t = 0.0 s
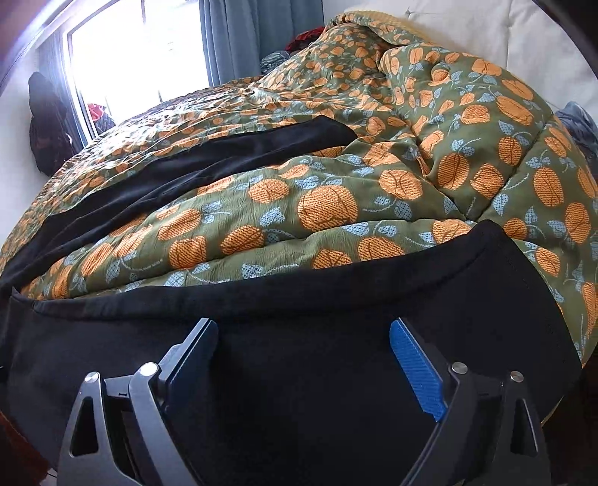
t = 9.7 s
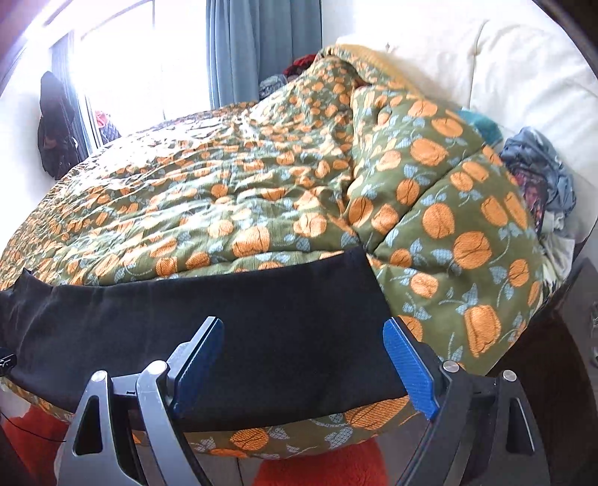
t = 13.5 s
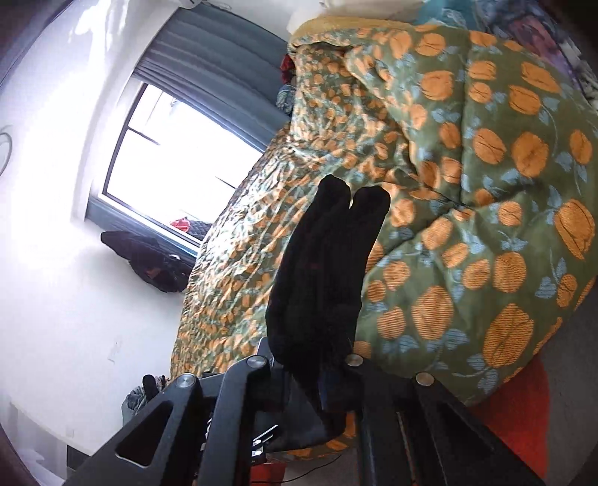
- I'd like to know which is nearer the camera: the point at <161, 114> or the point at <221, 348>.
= point at <221, 348>
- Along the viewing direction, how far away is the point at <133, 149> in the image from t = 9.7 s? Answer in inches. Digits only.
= 31.3
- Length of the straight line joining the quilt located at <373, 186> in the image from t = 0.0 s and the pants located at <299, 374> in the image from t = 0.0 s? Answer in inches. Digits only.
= 6.4
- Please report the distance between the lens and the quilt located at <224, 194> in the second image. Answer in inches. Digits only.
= 16.4
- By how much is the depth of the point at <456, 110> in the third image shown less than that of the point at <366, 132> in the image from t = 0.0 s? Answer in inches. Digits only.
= 5.5
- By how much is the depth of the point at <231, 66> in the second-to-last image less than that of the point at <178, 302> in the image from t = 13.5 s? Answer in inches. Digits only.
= 43.2
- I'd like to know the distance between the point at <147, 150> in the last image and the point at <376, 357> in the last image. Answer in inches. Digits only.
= 124.6
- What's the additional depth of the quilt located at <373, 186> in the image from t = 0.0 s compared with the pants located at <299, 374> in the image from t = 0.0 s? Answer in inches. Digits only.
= 3.5
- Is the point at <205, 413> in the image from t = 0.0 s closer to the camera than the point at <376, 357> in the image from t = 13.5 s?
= yes
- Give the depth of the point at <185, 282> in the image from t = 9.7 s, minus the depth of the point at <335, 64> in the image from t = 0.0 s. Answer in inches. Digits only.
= -13.1
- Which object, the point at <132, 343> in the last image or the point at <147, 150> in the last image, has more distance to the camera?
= point at <147, 150> in the last image
